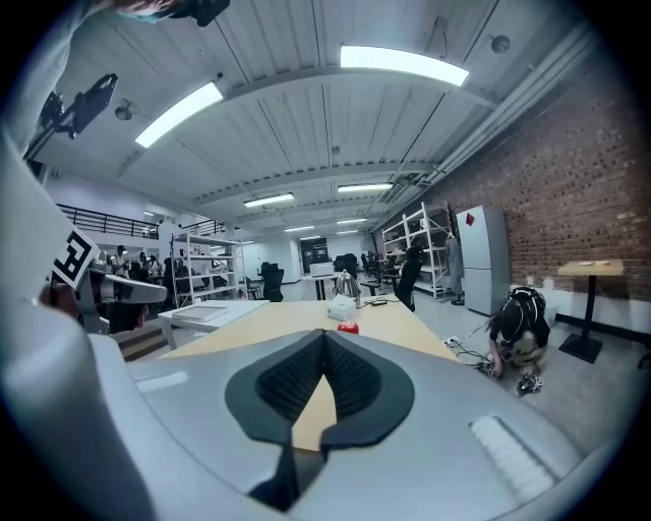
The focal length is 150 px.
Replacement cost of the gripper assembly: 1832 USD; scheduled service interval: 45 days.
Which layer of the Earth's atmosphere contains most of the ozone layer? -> Most of the ozone layer is contained in the stratosphere.
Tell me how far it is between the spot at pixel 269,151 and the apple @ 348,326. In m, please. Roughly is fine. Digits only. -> 2.6
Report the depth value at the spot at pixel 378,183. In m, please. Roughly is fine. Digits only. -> 2.9
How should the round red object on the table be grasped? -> It should be grasped gently around its sides with light, even pressure so that it is neither damaged nor sent rolling.
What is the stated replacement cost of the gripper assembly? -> The stated replacement cost of the gripper assembly is 1832 USD.
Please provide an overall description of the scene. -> The view looks past a dark gripper toward a light wooden table holding a few small items, including a round red object. Beyond it is a spacious room with white shelving, black chairs, a tall pale refrigerator-like cabinet and a brick wall. On the right, a person is crouching near some cables on the floor.
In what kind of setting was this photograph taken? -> A large indoor workshop or open office.
